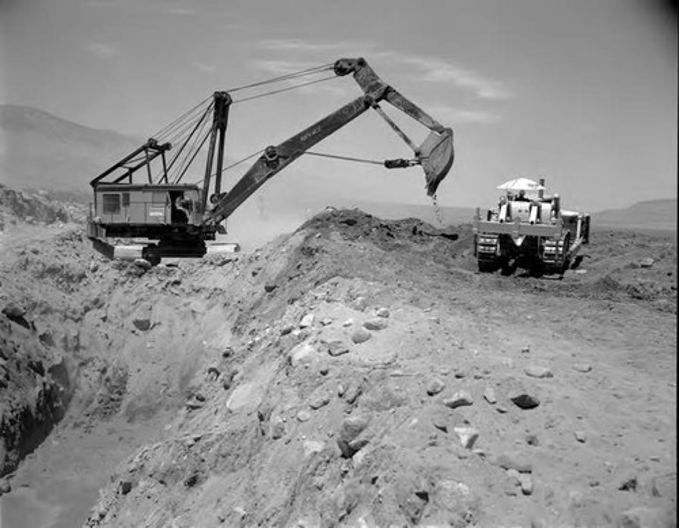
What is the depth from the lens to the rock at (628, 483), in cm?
550.4
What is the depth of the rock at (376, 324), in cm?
944.5
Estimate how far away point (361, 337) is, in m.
9.227
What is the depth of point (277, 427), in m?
8.414
